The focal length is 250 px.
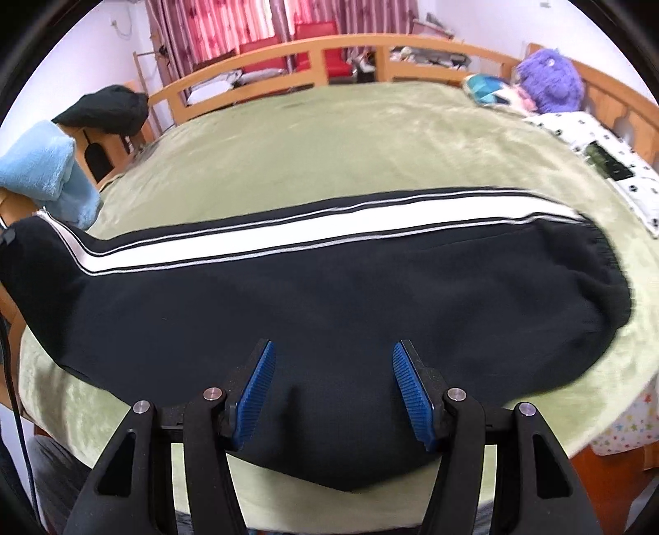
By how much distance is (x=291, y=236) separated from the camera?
10.17 inches

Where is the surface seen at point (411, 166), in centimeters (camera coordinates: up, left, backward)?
(18.8, -12.8, -37.7)

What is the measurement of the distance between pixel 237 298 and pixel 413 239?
179 mm

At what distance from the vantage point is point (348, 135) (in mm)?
486

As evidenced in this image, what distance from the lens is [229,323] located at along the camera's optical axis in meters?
0.217

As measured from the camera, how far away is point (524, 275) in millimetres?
192

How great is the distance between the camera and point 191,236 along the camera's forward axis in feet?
0.906

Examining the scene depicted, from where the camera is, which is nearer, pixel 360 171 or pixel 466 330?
pixel 466 330

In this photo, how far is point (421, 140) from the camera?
0.443 meters

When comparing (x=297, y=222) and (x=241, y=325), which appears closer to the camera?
(x=241, y=325)

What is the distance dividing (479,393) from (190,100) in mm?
2193

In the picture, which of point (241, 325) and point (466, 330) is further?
point (241, 325)

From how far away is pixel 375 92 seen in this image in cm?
72.9

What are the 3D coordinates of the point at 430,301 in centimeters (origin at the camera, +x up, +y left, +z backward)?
(-1.7, -8.0, -20.0)

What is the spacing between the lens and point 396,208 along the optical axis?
247 mm

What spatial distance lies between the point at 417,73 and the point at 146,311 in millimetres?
1241

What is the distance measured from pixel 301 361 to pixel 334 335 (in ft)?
0.109
